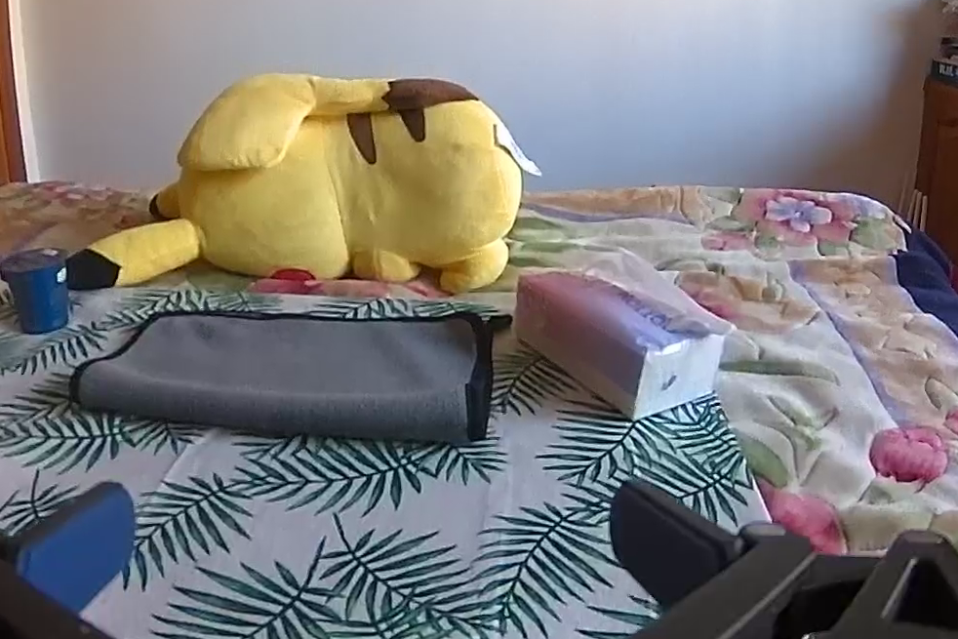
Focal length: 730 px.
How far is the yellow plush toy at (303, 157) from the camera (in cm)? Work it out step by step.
Actual size ≈ 21.8 cm
Endpoints: (302, 270), (304, 76)
Apparent size = √((304 − 302)² + (270 − 76)²) = 194 px
Distance from the camera = focal length × actual size / apparent size = 730 × 21.8 / 194 = 82.0 cm
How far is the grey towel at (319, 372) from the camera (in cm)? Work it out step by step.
Actual size ≈ 30.2 cm
Endpoints: (86, 364), (490, 378)
Apparent size = √((490 − 86)² + (378 − 364)²) = 404 px
Distance from the camera = focal length × actual size / apparent size = 730 × 30.2 / 404 = 54.6 cm
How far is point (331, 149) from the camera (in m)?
0.77
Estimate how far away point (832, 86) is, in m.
1.48
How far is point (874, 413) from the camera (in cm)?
49.8
